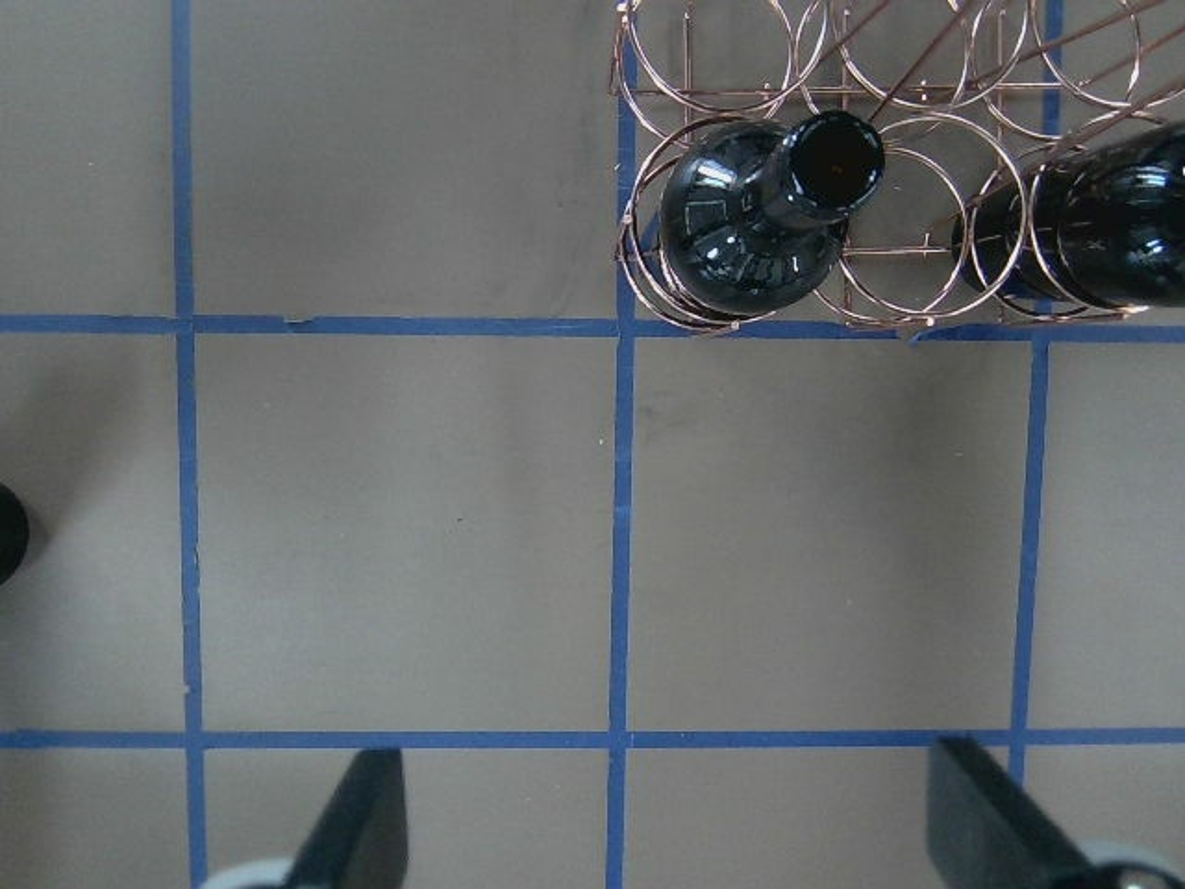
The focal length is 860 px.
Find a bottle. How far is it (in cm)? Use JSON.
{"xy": [763, 195], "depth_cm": 26.3}
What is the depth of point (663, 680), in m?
0.50
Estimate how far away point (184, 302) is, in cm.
47.2
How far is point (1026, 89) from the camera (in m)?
0.48
